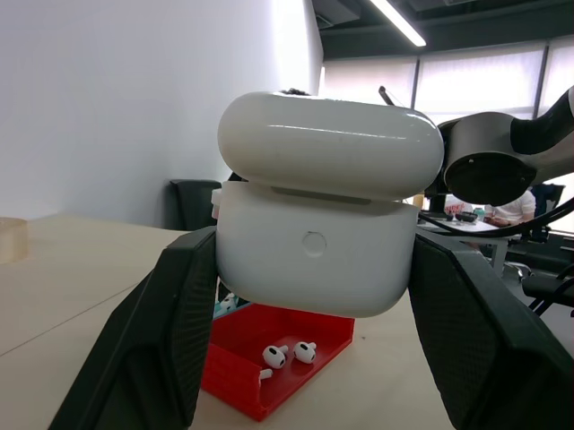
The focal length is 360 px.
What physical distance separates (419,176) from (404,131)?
0.010 meters

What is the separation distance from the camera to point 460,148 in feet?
1.035

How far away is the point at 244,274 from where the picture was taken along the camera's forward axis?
0.294 ft

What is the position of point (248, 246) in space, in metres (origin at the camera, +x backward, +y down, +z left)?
(-0.089, 0.008, 0.010)

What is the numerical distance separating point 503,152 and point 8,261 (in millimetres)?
603

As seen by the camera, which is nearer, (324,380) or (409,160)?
(409,160)

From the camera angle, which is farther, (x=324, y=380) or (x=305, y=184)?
(x=324, y=380)

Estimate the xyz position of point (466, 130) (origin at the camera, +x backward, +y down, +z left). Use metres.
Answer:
(-0.318, -0.078, -0.163)

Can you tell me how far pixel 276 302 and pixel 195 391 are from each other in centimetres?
2.8

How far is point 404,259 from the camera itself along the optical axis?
89 mm

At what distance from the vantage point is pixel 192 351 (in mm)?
73

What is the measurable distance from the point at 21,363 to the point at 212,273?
0.271 meters

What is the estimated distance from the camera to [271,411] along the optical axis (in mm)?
235

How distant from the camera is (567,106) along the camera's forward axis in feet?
0.869

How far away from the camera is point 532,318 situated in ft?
0.204

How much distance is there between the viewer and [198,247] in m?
0.082

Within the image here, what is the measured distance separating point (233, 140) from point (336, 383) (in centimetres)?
25.9

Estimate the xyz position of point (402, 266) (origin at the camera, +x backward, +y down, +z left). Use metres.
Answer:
(-0.089, 0.013, -0.029)

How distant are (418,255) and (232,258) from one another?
0.157 ft

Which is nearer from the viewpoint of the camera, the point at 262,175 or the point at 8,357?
the point at 262,175

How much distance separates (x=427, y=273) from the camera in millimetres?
86
